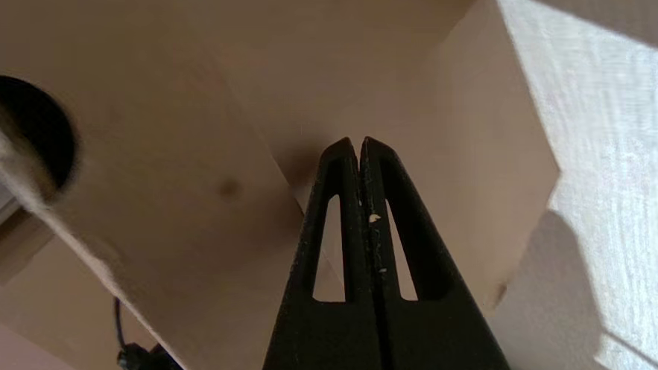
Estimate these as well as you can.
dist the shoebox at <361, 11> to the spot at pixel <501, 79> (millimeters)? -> 72 mm
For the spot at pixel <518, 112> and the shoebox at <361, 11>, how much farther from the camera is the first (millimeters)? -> 52 mm
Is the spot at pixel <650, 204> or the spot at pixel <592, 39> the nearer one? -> the spot at pixel <592, 39>
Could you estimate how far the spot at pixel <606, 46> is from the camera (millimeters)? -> 158 mm
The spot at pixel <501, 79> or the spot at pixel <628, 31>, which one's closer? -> the spot at pixel <628, 31>
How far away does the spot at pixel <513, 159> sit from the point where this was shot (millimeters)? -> 198 mm
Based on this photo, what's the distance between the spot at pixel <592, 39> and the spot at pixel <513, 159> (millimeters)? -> 56 mm
